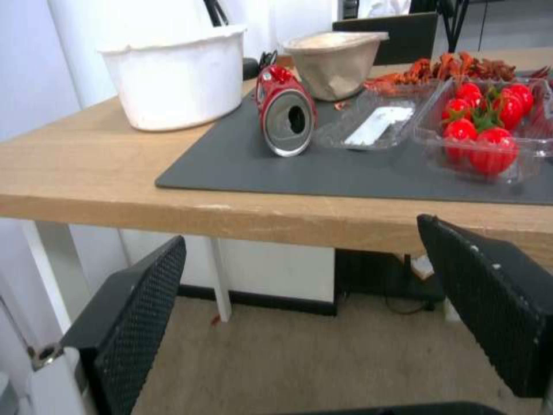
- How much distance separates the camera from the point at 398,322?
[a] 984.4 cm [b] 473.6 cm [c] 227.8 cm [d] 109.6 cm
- [d] 109.6 cm
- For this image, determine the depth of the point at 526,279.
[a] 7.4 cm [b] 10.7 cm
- [a] 7.4 cm
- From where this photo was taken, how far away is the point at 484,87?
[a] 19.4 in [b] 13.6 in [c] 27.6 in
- [b] 13.6 in
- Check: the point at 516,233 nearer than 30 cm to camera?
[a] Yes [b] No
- [a] Yes
